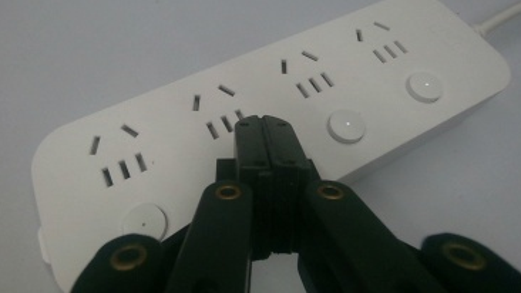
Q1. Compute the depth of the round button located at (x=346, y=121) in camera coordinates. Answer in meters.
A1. 0.124

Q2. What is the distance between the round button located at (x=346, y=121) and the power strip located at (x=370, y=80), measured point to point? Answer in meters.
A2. 0.026

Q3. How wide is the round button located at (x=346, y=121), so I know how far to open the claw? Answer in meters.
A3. 0.015

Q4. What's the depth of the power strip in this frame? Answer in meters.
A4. 0.135

